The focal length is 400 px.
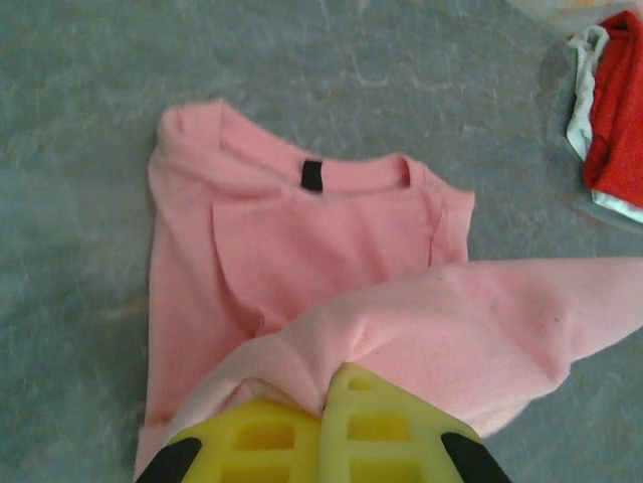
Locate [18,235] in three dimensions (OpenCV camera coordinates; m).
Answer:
(-0.132, -0.003, 0.173)

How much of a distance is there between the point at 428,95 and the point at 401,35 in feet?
0.167

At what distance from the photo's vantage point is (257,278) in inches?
9.06

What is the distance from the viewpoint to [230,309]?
221 mm

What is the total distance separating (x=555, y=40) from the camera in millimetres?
448

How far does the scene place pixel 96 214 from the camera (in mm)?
190

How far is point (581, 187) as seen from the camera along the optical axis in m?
0.464

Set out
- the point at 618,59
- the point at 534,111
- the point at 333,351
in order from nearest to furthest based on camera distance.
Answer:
the point at 333,351
the point at 534,111
the point at 618,59

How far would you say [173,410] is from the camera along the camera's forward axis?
0.658 feet

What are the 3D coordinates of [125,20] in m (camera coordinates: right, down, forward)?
(-0.099, -0.114, 0.201)

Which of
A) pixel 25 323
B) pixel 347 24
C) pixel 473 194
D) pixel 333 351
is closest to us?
pixel 333 351

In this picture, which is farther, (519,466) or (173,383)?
(519,466)

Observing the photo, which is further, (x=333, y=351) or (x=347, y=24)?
(x=347, y=24)

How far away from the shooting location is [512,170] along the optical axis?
1.267ft

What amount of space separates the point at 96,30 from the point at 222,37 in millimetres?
66

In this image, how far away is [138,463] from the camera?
191 mm

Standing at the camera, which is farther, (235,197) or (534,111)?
(534,111)

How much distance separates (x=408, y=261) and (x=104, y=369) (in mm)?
209

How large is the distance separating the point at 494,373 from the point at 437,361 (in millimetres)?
28

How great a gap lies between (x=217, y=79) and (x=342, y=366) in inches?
7.56

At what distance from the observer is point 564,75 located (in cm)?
45.5

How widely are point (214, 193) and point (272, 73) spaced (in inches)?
3.44

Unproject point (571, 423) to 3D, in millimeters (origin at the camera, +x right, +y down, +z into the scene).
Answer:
(275, 195, 422)
